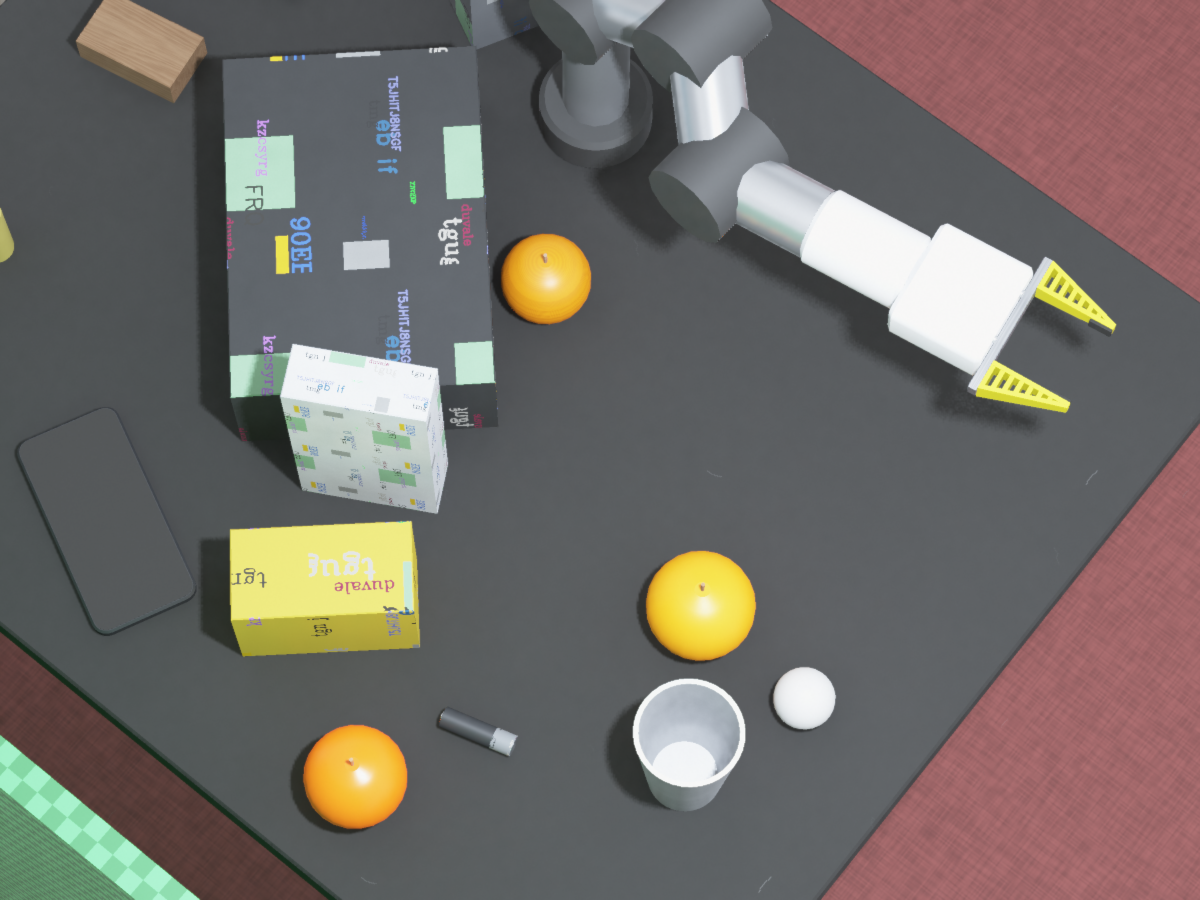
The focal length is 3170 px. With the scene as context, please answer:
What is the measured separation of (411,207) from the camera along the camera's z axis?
2095 mm

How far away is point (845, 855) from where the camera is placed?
202.0cm

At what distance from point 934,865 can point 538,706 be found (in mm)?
874

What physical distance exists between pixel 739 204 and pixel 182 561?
17.54 inches

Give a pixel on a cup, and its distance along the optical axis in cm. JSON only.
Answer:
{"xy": [688, 742], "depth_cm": 204.2}

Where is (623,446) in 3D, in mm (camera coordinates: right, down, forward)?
(16, -2, 2120)

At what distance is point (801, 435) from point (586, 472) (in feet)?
0.48

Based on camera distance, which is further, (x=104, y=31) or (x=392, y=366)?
(x=104, y=31)

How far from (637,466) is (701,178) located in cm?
25.7

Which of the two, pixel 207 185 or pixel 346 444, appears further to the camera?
pixel 207 185

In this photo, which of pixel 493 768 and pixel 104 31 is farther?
pixel 104 31

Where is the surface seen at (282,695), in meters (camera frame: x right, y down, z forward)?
(-0.206, 0.159, 2.056)

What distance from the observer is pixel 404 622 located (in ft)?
6.62

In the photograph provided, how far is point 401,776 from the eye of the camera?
1.99 metres

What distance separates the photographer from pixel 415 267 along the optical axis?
2.08m

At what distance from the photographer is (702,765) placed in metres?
2.04

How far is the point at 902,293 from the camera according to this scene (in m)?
1.92

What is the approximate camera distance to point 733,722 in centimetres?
196.4
